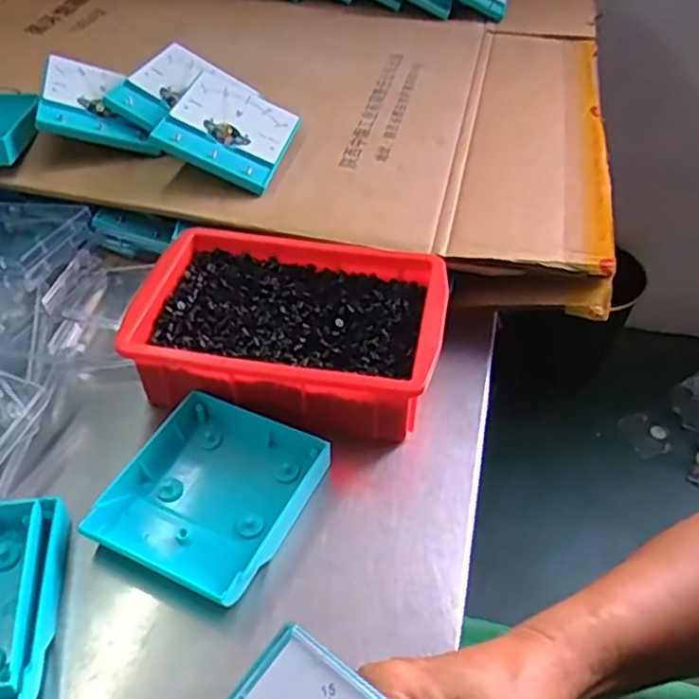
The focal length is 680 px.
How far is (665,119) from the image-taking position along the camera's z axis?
1.196m

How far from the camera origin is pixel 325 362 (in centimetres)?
45.9

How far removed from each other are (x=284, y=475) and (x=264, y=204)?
226 mm

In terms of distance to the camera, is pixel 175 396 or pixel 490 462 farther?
pixel 490 462

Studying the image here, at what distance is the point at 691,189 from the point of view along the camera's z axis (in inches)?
56.06

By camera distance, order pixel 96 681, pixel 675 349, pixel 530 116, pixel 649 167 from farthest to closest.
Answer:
pixel 675 349 → pixel 649 167 → pixel 530 116 → pixel 96 681

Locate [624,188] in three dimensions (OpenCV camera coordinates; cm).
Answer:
(57.8, -33.7, 143.0)

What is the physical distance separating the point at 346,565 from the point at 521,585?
38.11 inches

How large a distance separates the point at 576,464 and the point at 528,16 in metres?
0.894

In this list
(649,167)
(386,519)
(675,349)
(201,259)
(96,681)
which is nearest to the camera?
(96,681)

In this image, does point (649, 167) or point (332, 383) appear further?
point (649, 167)

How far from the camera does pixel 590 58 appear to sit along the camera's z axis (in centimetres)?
76.0

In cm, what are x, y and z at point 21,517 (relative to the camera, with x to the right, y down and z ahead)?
(-18.4, 9.4, 38.3)

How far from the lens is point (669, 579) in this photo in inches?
13.03

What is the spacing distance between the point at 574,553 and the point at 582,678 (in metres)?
1.046

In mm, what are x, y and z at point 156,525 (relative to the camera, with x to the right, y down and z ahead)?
(-113, 103, 399)

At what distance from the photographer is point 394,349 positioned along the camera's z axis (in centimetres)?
45.2

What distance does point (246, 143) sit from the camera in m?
0.559

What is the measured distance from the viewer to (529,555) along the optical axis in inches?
50.01

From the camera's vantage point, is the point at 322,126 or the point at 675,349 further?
the point at 675,349

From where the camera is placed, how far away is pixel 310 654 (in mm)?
244

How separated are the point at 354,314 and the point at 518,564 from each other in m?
0.943

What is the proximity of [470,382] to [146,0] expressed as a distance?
2.063ft
